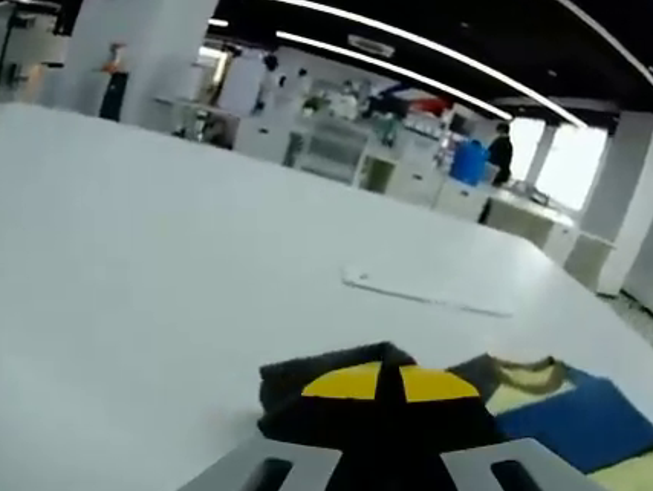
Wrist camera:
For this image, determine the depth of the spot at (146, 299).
approx. 29.4 cm
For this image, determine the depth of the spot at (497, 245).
approx. 85.4 cm
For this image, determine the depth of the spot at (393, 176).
approx. 229.6 cm
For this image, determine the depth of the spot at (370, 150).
approx. 231.9 cm
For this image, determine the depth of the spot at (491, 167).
approx. 346.1 cm
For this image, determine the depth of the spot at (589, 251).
approx. 309.9 cm
